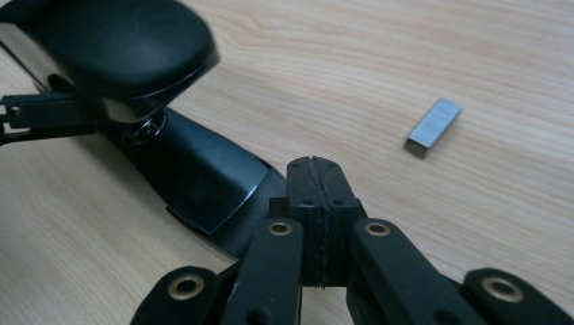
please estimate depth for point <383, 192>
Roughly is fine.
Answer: I'd say 0.15 meters.
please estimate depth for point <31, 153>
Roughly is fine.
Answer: I'd say 0.20 meters.
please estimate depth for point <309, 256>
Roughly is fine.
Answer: I'd say 0.07 meters.
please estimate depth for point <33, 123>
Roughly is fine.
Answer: I'd say 0.09 meters.
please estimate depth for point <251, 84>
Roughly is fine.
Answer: I'd say 0.21 meters.
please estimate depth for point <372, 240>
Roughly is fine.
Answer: I'd say 0.06 meters.
